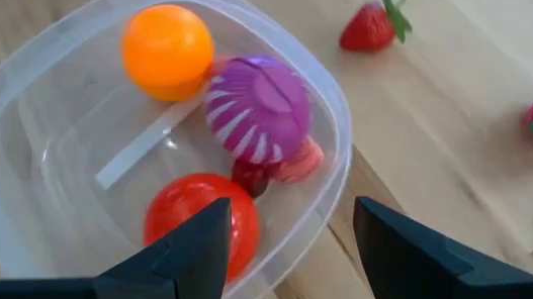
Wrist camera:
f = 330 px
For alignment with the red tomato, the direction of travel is left.
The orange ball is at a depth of 17 centimetres.
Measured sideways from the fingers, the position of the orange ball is 6 centimetres left.
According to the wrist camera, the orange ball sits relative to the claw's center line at 5 centimetres up.
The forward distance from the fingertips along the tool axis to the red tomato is 3 centimetres.
